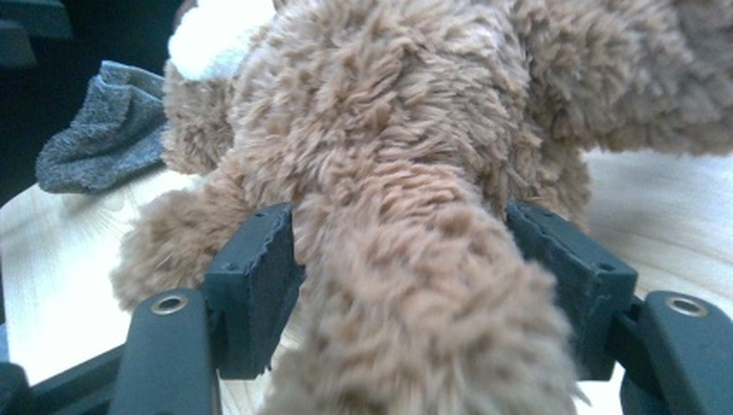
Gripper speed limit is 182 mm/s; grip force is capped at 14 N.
<question>Distance of the surface at column 393, row 134 from the lens? Report lengths in cm. Number only.</question>
<answer>8.8</answer>
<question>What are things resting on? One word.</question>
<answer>Table</answer>
<question>Of the point @ column 104, row 137 and the surface at column 177, row 206, is the latter farther from the camera?</question>
<answer>No</answer>
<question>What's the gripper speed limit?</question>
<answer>The gripper speed limit is 182 mm/s.</answer>
<question>Give me the range from the camera to the surface at column 479, row 187. Report lengths in cm. Number only.</question>
<answer>9.1</answer>
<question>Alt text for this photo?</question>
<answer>A fluffy brown plush toy between the dark jaws of a gripper.</answer>
<question>Am I right that the surface at column 507, row 75 is closer to the camera than the surface at column 94, row 101, or not?</question>
<answer>Yes</answer>
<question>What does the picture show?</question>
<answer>A gripper's two dark jaws are on either side of part of a furry brown stuffed toy on a pale wooden surface, with a grey cloth behind it.</answer>
